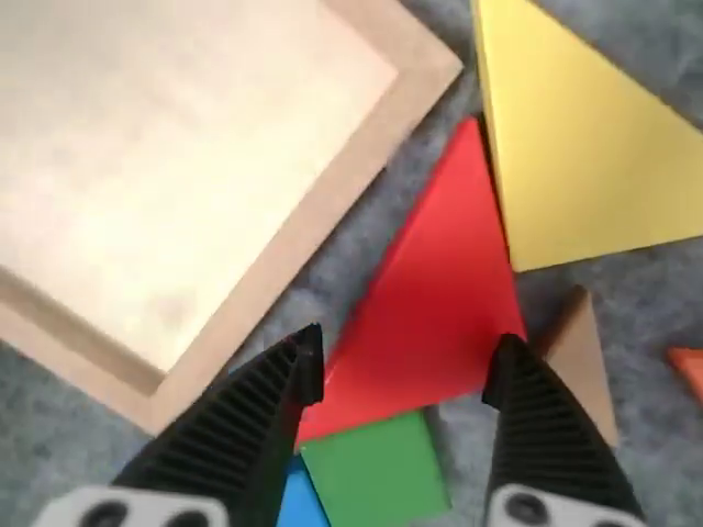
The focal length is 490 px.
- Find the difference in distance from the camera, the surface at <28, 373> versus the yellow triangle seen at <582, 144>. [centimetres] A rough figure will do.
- 3cm
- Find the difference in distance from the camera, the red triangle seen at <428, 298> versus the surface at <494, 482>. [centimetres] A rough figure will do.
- 4cm
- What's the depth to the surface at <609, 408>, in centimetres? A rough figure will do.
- 13cm
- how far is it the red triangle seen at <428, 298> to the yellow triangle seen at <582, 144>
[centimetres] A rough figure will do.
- 5cm
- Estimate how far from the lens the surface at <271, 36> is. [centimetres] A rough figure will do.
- 11cm
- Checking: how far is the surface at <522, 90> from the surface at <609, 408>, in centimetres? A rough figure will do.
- 8cm
